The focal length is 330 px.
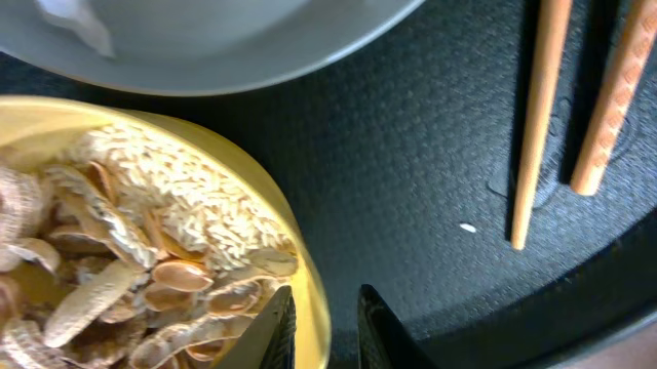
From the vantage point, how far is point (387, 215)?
13.0 cm

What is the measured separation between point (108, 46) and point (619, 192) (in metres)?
0.186

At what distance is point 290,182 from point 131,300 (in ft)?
0.236

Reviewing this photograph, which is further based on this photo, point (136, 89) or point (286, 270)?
point (286, 270)

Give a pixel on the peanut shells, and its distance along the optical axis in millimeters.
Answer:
(134,297), 121 millimeters

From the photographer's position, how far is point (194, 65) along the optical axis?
0.326 ft

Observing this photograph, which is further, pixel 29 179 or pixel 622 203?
pixel 622 203

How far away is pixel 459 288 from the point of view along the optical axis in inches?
5.67

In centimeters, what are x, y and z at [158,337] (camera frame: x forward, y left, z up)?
(12.1, 6.2, -5.6)

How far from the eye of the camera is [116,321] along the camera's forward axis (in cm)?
11.8

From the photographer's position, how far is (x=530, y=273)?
14.2 cm

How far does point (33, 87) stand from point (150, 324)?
91 millimetres

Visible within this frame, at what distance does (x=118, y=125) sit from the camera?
0.109m

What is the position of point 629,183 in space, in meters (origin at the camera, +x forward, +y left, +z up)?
(0.128, -0.116, 0.001)

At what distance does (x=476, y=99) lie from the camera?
0.375 ft

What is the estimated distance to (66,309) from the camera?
107mm

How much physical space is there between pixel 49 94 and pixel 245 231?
8.0 cm

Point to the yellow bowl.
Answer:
[287, 209]
